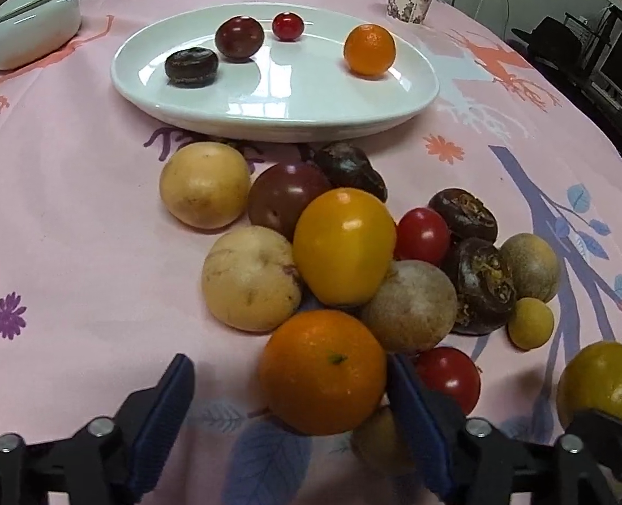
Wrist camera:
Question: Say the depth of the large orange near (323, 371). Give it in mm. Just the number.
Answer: 102

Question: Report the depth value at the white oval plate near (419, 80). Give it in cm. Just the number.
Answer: 25.2

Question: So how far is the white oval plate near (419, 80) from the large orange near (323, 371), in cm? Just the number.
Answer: 24.9

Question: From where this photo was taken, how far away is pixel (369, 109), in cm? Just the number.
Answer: 23.7

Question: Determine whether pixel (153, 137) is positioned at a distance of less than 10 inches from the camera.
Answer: Yes.

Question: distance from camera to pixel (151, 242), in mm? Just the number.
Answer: 158

